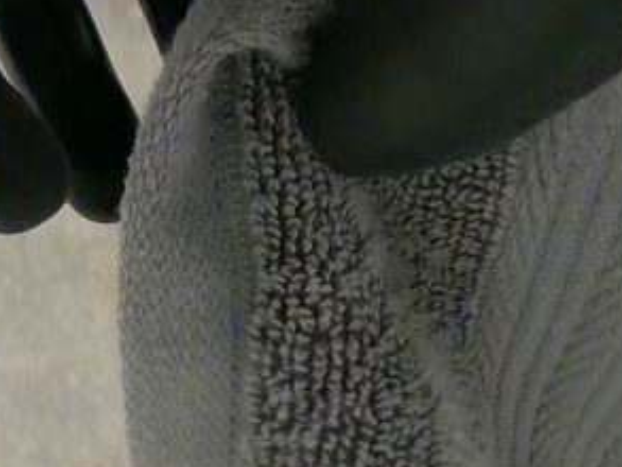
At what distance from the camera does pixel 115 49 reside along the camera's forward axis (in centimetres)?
67.8

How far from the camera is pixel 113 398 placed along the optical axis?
690mm

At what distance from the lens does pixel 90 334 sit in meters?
0.684

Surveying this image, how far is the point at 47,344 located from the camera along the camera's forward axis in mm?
678

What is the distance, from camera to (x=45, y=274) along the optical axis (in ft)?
2.217

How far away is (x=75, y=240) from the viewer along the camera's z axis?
26.72 inches
